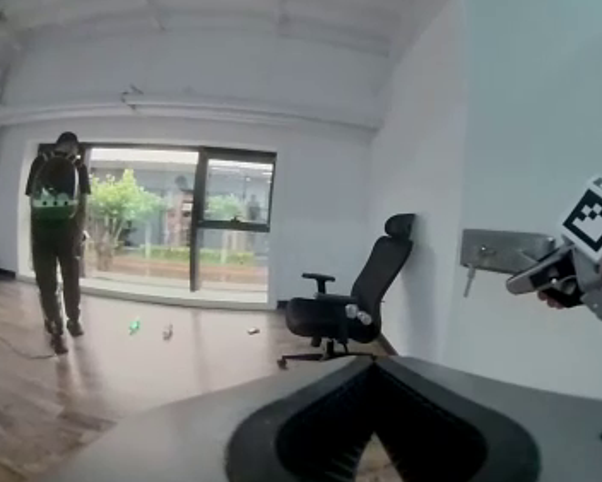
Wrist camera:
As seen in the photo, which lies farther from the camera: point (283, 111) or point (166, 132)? Point (166, 132)
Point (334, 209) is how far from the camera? 2.97 meters
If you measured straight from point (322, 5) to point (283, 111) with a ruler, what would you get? 1.34 meters
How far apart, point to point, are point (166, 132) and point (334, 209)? 2.29 meters
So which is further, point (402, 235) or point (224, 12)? Point (224, 12)
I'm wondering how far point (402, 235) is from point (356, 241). 1.28 meters
